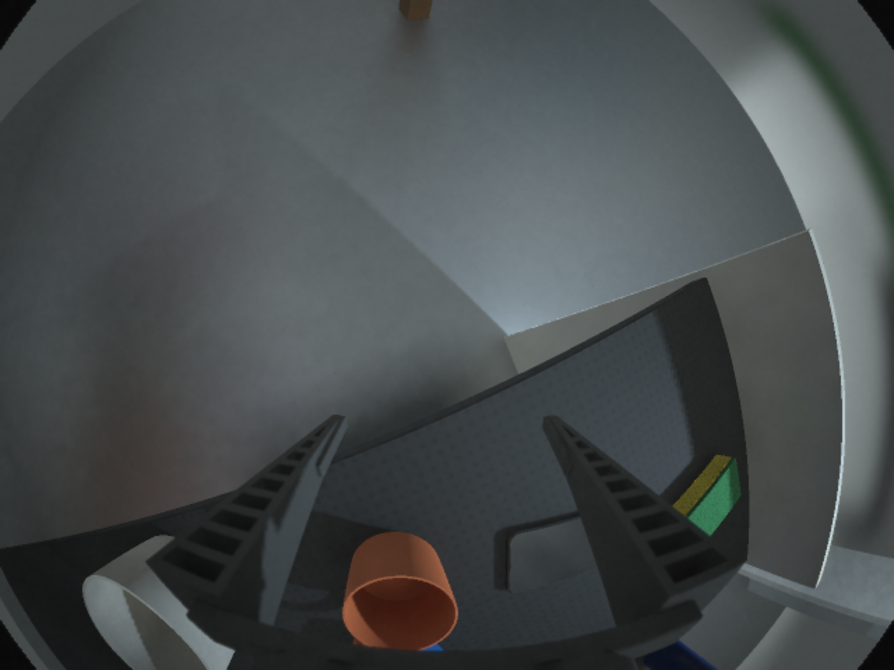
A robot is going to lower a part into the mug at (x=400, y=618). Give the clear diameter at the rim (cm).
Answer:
7
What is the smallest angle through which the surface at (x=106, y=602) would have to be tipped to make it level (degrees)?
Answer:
89
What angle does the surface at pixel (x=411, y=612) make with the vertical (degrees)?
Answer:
2
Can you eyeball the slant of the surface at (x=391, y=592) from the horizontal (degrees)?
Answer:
1
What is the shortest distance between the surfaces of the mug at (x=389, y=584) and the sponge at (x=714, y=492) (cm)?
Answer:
26
